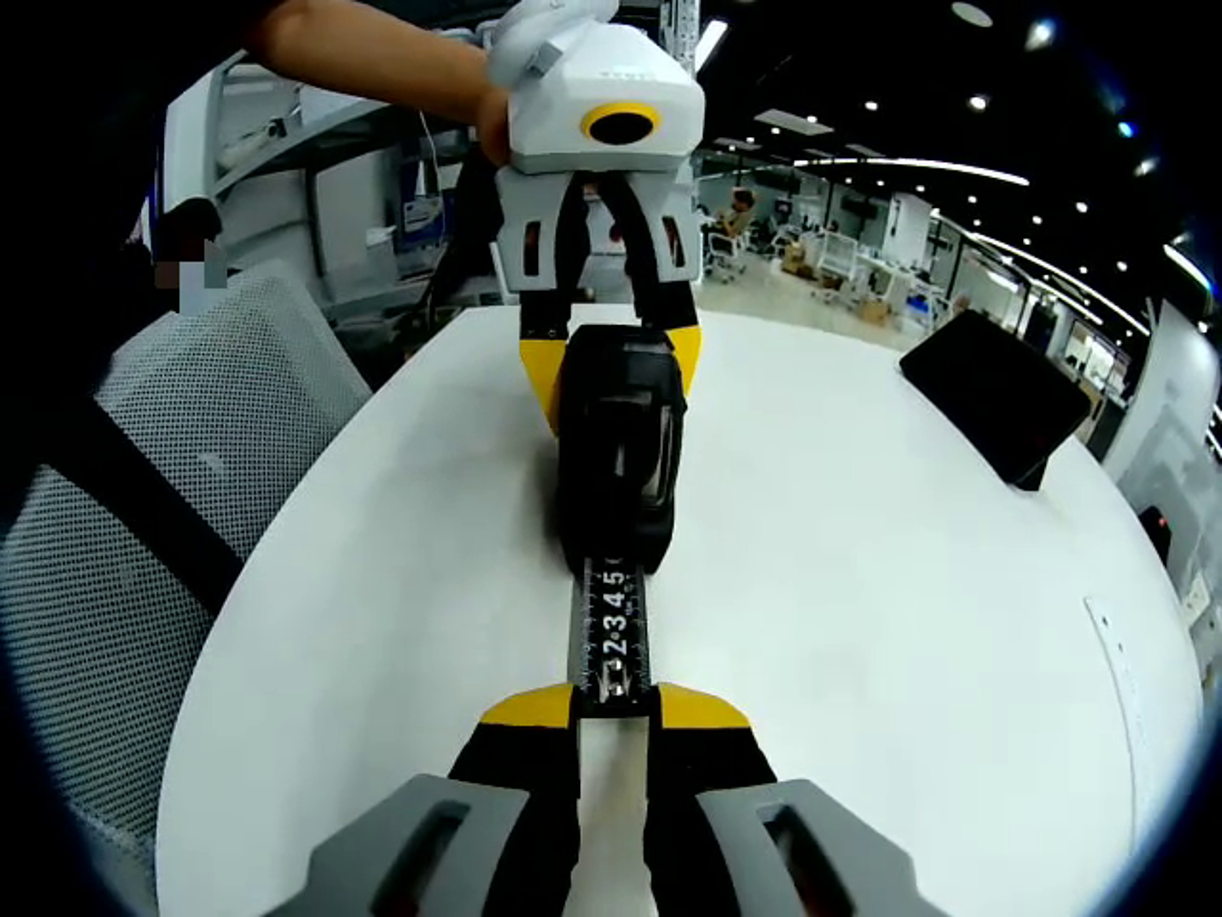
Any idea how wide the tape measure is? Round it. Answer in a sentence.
It's about 0.02 metres across.
